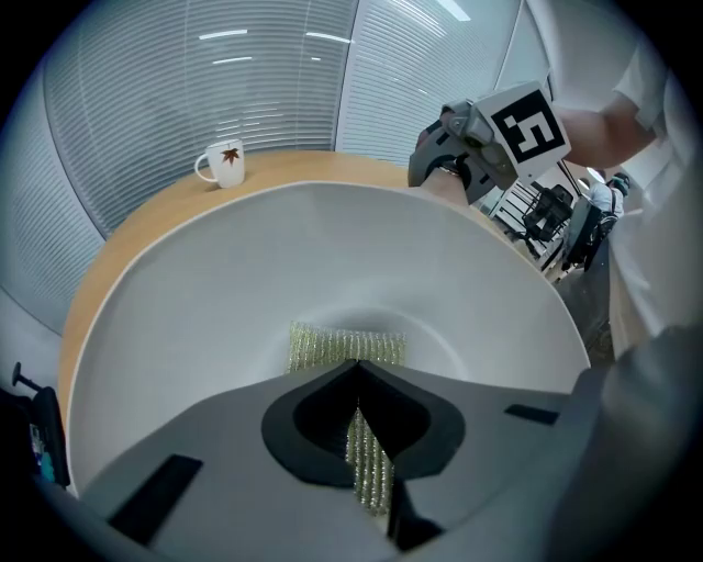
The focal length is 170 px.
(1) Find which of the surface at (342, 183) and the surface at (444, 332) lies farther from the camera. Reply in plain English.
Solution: the surface at (444, 332)
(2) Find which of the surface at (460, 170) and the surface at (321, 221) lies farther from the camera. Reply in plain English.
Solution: the surface at (460, 170)
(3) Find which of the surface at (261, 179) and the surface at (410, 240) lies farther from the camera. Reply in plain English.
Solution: the surface at (261, 179)
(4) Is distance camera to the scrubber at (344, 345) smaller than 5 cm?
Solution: Nope.
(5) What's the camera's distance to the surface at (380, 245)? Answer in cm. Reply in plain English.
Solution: Looks like 13.9 cm.
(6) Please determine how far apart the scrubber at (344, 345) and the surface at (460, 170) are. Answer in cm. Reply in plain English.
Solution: Roughly 22.1 cm.
